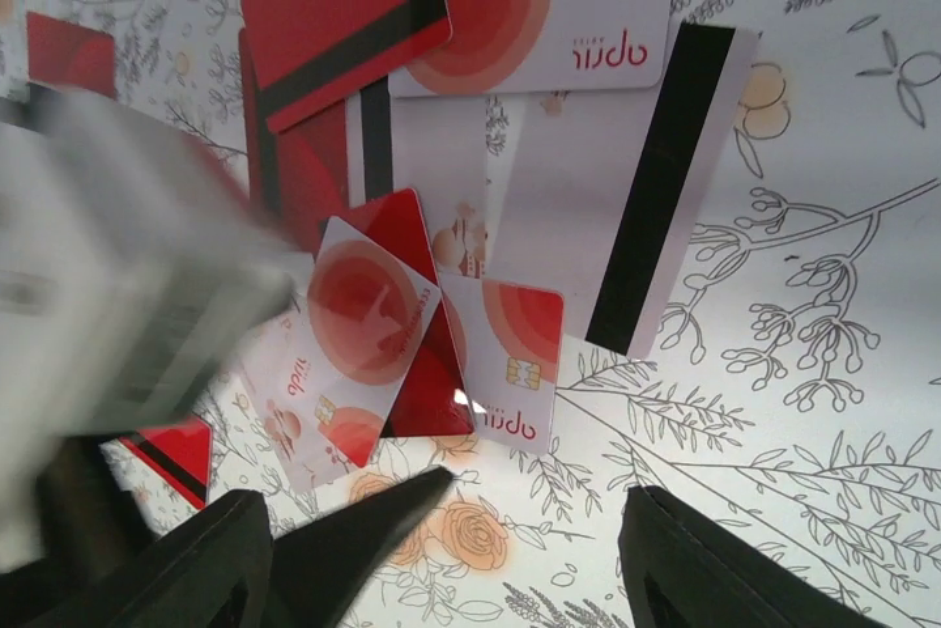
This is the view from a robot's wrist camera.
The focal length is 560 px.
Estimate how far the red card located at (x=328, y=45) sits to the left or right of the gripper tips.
left: 4.5 cm
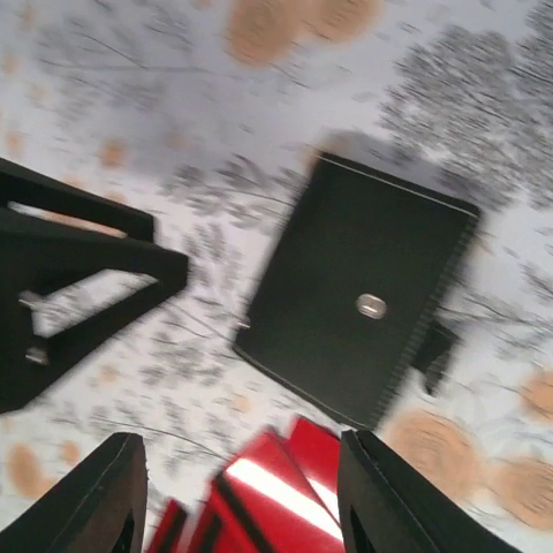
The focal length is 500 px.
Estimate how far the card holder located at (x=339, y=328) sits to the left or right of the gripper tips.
right: 3.9 cm
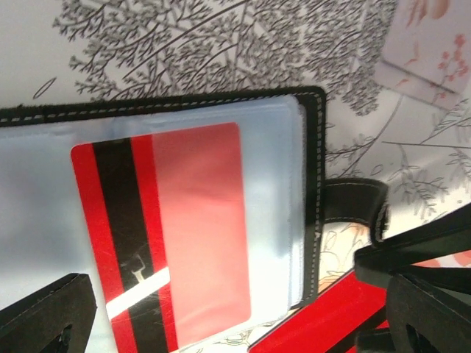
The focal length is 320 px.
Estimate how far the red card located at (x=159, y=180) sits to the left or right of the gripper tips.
left: 2.7 cm
